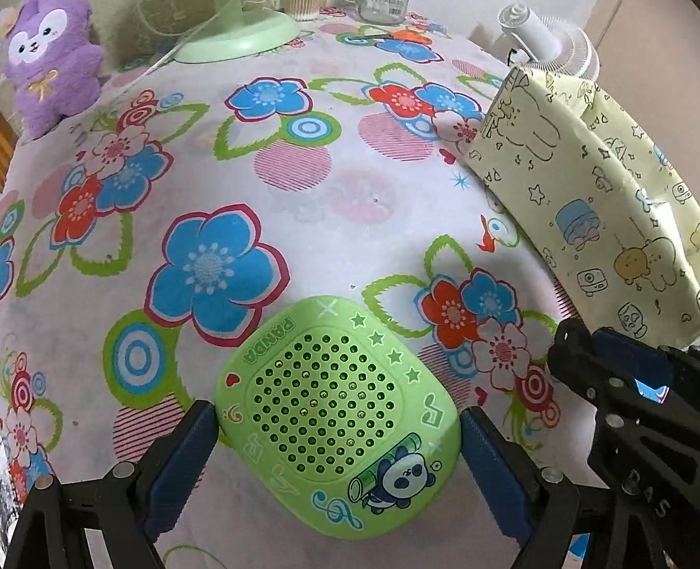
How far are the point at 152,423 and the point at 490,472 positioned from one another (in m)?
0.16

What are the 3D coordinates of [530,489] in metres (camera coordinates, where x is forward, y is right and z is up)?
(0.060, 0.048, -0.051)

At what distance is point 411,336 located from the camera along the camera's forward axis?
16.7 cm

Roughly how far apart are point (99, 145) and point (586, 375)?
40.3cm

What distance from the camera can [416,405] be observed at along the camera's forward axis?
10.6 cm

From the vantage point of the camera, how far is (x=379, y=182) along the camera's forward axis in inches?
8.33

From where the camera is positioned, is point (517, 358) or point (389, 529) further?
point (517, 358)

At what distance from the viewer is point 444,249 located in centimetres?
19.3

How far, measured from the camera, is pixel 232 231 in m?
0.18

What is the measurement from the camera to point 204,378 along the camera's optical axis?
0.14 metres

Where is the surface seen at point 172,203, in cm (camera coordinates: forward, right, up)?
(18.9, -12.0, 5.8)

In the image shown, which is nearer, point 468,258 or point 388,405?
point 388,405

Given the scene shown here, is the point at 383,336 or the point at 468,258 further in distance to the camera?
the point at 468,258

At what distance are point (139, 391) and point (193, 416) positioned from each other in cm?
7.7

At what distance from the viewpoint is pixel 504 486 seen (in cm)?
6.7

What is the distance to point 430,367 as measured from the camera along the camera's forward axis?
16.1 centimetres

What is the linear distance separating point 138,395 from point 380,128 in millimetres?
255

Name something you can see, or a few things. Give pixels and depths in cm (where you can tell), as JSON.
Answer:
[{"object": "beige door", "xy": [664, 60]}, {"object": "flower-printed cloth", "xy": [240, 204], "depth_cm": 19.3}]
